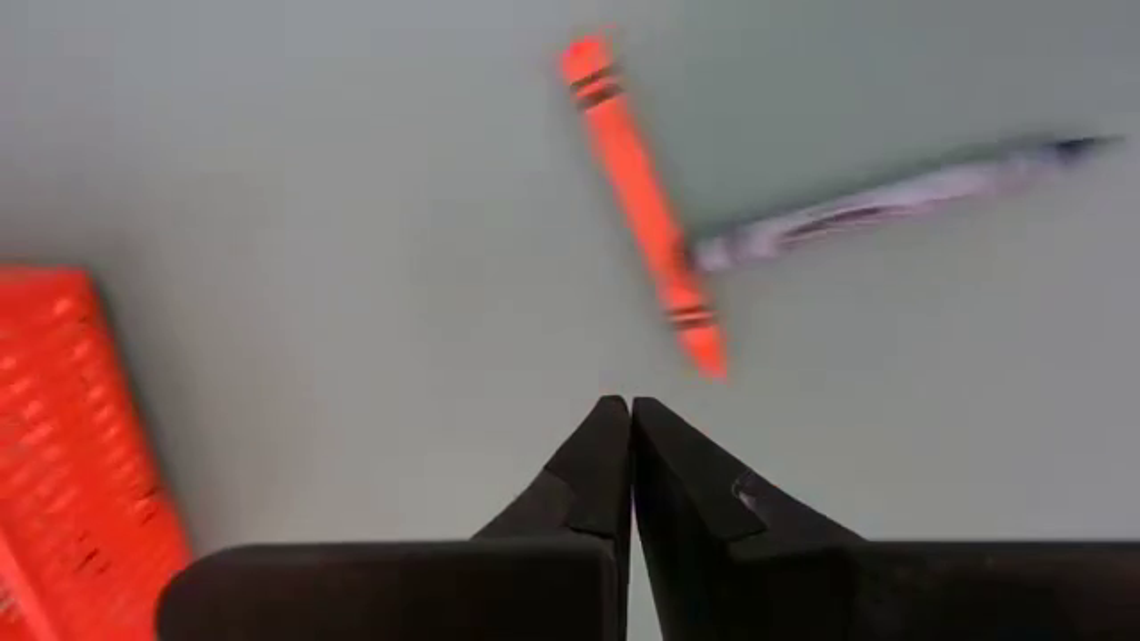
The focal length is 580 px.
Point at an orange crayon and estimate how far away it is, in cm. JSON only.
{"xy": [642, 200], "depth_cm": 13.2}
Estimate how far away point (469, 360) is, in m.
0.15
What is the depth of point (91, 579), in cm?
15.6
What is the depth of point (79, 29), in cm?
12.5
